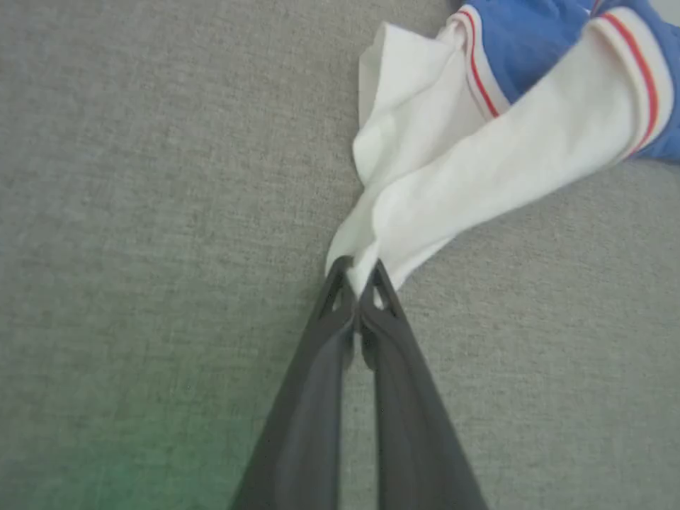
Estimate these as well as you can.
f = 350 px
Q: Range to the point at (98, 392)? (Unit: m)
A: Approximately 0.079 m.
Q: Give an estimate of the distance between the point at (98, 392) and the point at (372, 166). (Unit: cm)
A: Approximately 9.8 cm.
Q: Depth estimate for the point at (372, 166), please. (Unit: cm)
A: Approximately 11.6 cm.
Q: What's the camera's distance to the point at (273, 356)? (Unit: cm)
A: Approximately 9.2 cm.
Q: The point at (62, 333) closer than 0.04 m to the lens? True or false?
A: False.
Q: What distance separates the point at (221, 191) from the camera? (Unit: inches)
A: Approximately 3.9 in.
